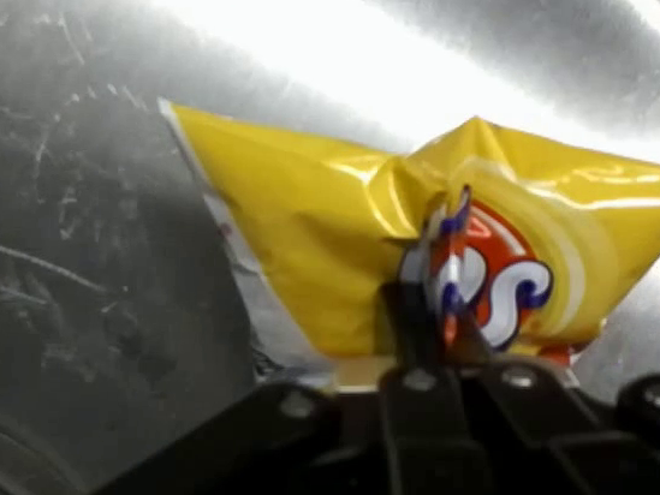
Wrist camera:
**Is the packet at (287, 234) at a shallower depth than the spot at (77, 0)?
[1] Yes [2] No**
1

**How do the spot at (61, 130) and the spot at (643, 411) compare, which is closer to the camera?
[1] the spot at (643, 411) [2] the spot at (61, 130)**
1

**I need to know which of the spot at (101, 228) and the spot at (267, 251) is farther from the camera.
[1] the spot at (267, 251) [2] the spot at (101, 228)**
2

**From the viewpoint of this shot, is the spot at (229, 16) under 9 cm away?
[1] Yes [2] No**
2

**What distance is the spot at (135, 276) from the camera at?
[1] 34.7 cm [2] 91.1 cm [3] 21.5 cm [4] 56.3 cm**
3

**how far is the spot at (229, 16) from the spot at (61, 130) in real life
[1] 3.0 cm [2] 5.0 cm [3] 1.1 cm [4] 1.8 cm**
2

